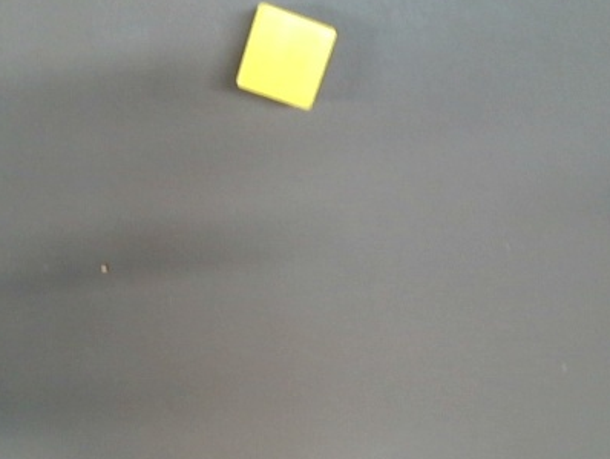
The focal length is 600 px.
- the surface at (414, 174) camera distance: 44.4 cm
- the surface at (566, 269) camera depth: 47.7 cm
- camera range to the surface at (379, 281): 47.0 cm
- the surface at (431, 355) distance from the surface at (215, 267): 19.4 cm
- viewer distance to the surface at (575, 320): 49.2 cm
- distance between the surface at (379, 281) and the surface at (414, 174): 8.8 cm
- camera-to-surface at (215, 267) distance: 45.7 cm
